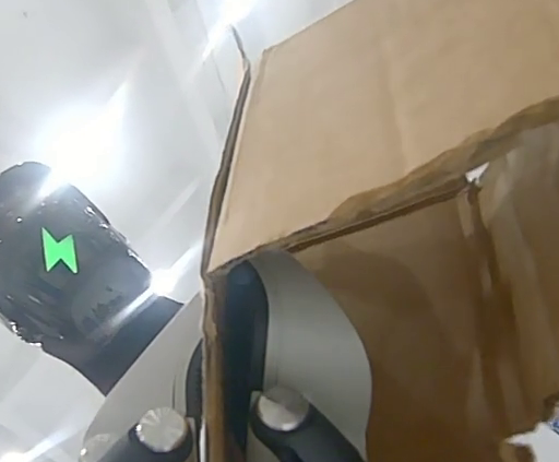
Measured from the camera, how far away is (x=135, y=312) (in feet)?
1.664

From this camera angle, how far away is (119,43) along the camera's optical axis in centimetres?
380.2

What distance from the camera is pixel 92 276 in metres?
0.507

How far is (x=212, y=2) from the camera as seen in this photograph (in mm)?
4286

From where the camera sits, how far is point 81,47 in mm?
3607

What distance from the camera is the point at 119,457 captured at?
0.252 feet

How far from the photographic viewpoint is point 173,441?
80mm

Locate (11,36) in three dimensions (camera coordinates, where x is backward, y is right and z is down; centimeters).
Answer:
(-325.6, -165.5, -124.8)

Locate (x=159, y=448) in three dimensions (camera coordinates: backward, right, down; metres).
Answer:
(-0.078, -0.017, 0.034)

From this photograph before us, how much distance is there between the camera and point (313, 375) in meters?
0.096

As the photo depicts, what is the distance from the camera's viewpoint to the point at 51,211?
521mm
